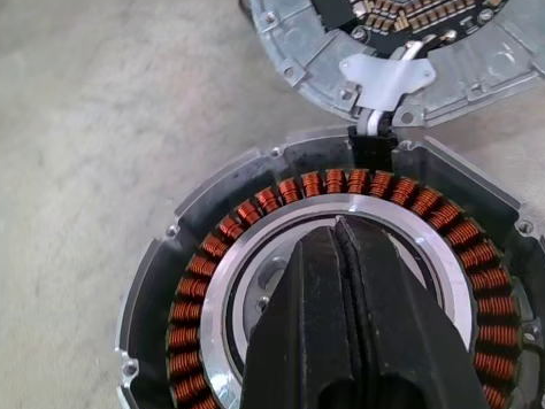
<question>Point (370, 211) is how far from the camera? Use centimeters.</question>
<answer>11.3</answer>
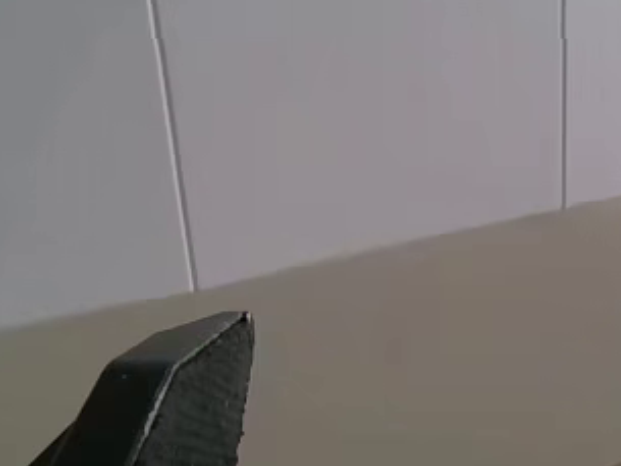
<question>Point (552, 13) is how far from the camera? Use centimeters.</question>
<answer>75.6</answer>
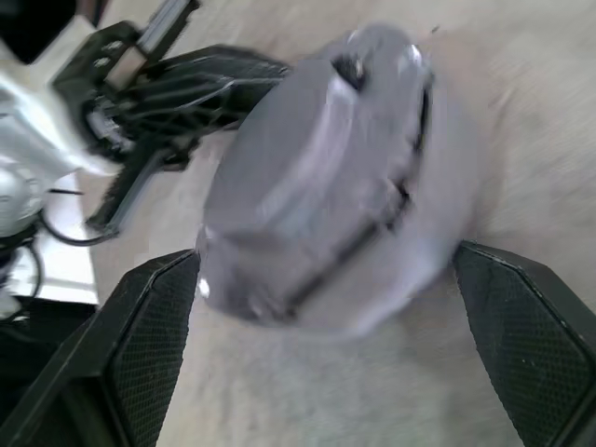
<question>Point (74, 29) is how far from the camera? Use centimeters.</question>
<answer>14.9</answer>
